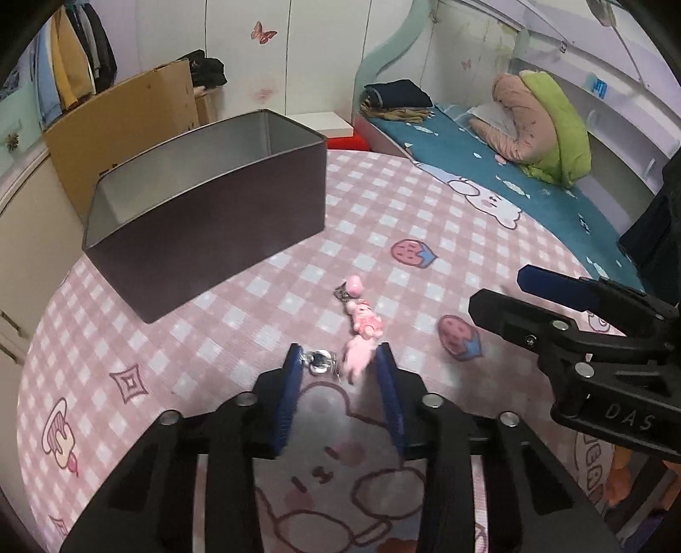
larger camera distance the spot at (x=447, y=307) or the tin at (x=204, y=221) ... the spot at (x=447, y=307)
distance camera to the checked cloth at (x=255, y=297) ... 15 centimetres
